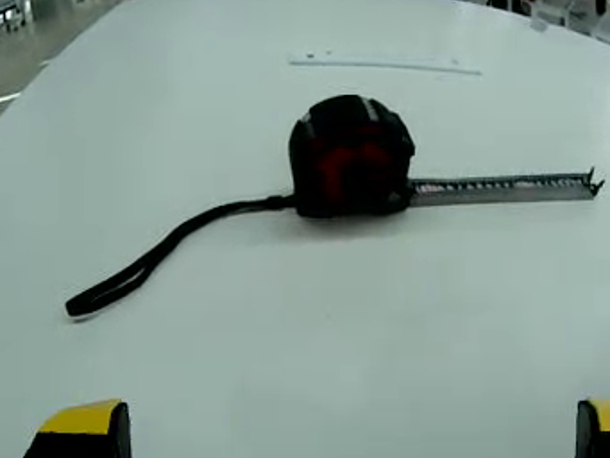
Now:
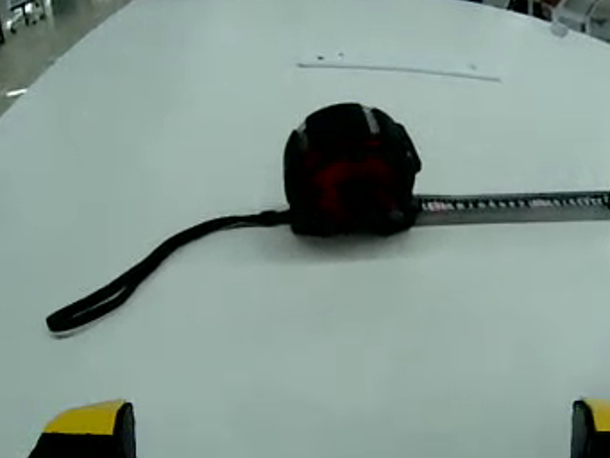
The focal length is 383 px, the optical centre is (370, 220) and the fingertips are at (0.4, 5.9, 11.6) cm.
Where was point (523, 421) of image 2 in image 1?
[521, 406]
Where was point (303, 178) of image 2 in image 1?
[308, 164]
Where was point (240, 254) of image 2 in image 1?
[248, 238]
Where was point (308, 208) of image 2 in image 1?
[312, 192]
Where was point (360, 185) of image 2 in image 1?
[360, 169]
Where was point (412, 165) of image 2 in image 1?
[407, 150]
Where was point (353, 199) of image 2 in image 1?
[353, 183]
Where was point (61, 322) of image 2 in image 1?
[81, 306]
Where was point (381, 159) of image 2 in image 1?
[379, 145]
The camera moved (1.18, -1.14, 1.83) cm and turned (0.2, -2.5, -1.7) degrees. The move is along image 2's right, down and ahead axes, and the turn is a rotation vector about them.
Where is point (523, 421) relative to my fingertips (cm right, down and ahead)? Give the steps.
In image 1: (521, 406)
Lens distortion: too large to triangulate
Estimated depth ≈ 18.5 cm
Right of the camera ≈ 8.7 cm
Down from the camera ≈ 11.5 cm
Offset = (right, down, depth) − fingertips = (8.7, 11.5, 18.5) − (0.4, 5.9, 11.6) = (8.3, 5.6, 6.9) cm
Between the fingers? no
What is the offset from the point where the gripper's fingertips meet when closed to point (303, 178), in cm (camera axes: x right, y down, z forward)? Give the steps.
In image 1: (308, 164)
Lens distortion: small
Without the rotation = (308, 164) rotated by (-0.2, 2.5, 1.7) degrees = (327, 164)
Disparity in x = 327 − 303 = 24 px
Pixels from centre = 327 − 370 = -43 px
Depth = (focal length × move right − pixels from centre × move ahead) ÷ disparity = (383 × 1.18 − (-43) × 1.83) ÷ 24 = (451.94 − (-78.69)) ÷ 24 = 530.63 ÷ 24 = 22.1 cm
Right of the camera ≈ -4.0 cm
Down from the camera ≈ -2.5 cm
Offset = (right, down, depth) − fingertips = (-4.0, -2.5, 22.1) − (0.4, 5.9, 11.6) = (-4.4, -8.4, 10.5) cm
Between the fingers? no
